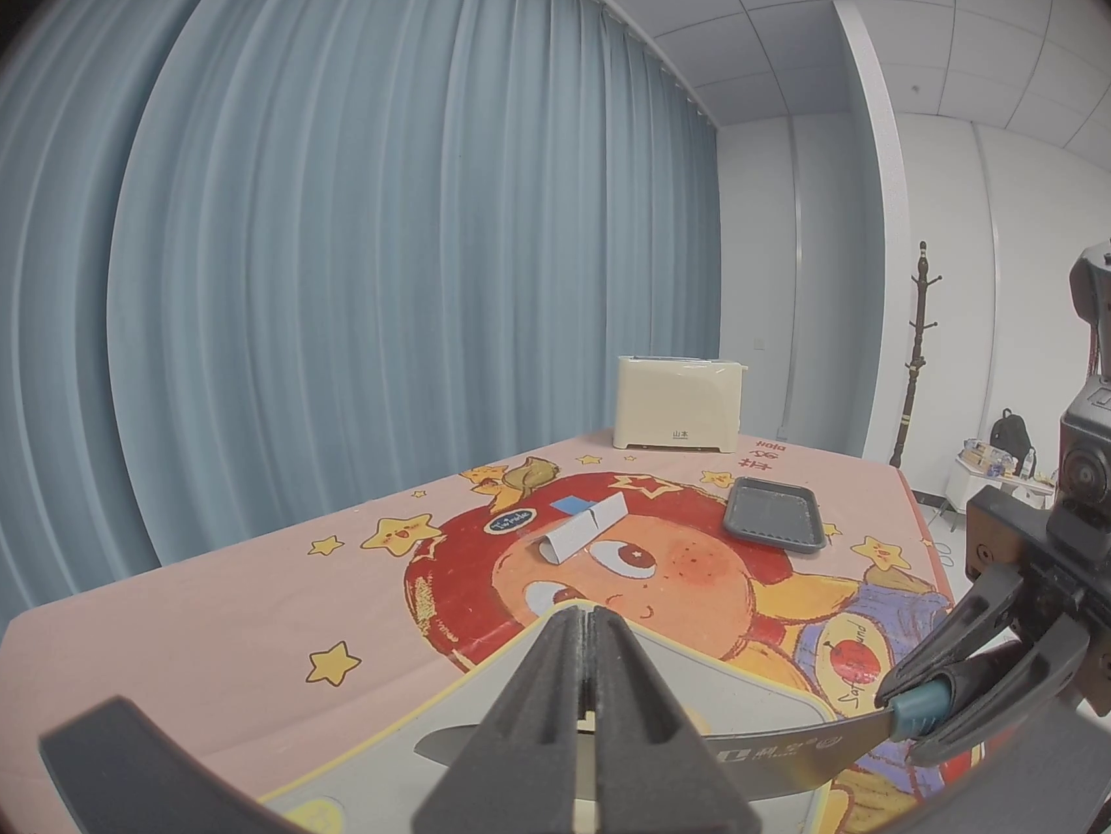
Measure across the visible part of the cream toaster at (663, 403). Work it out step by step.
Actual span ~ 21.8 cm
Opposite edges: (617, 402), (740, 406)
Span in the image = sqrt((740 - 617)**2 + (406 - 402)**2) = 123 px
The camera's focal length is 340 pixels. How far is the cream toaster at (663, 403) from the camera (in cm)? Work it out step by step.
Distance from the camera = focal length * actual span / span in the image = 340 * 21.8 / 123 = 60.3 cm
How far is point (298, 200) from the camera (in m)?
0.52
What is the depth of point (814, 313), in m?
2.20
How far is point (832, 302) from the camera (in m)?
2.08
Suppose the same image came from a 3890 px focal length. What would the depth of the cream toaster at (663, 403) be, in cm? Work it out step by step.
Distance from the camera = focal length * actual span / span in the image = 3890 * 21.8 / 123 = 689.4 cm
